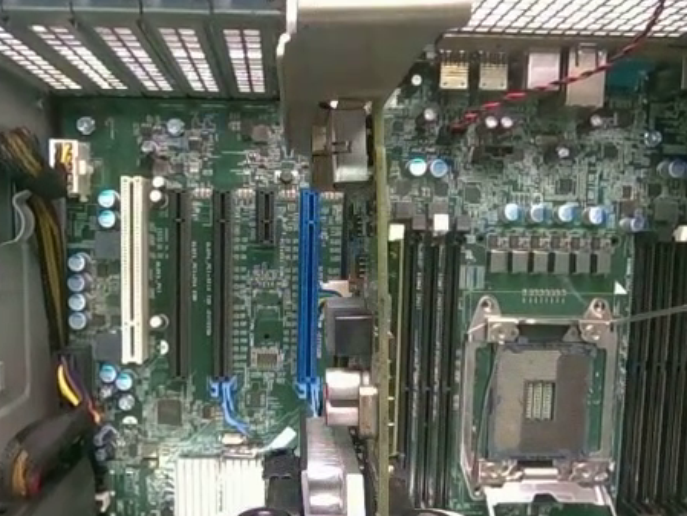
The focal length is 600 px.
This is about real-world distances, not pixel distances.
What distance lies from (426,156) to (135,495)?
0.219 m

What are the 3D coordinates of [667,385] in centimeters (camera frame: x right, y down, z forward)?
(16.2, 6.4, 30.9)

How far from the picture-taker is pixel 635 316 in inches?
11.31

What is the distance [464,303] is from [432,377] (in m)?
0.039

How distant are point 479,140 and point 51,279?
0.212 metres

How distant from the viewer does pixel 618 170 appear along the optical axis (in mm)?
306

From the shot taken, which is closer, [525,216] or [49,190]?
[49,190]

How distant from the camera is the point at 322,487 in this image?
0.118 metres

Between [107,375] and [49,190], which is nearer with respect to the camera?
[49,190]

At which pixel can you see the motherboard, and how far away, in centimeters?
(237, 375), 28.9 centimeters

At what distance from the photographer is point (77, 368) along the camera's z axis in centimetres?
25.6

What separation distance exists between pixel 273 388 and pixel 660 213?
8.11 inches

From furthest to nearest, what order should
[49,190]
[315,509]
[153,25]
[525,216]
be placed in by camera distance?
1. [525,216]
2. [49,190]
3. [153,25]
4. [315,509]

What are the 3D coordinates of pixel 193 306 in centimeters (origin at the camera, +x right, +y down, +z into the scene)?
(-7.2, 2.4, 28.5)

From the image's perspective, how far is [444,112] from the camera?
0.295m

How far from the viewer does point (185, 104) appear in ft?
0.930

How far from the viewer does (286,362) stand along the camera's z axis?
0.955 ft

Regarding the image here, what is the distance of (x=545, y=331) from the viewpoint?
0.302 meters
